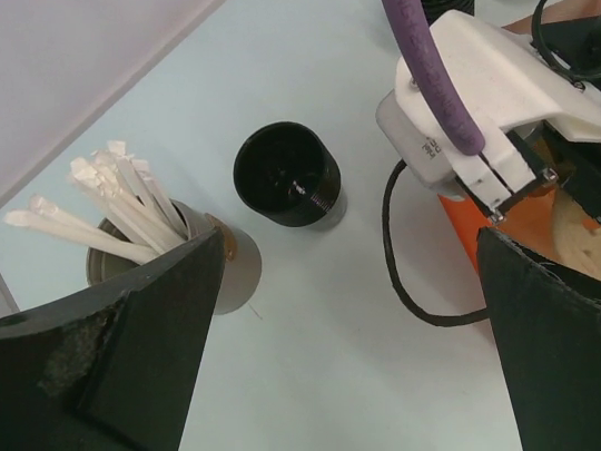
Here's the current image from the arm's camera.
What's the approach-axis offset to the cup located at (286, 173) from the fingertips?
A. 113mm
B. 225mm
B. 225mm
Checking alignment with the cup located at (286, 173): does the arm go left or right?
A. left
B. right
A. left
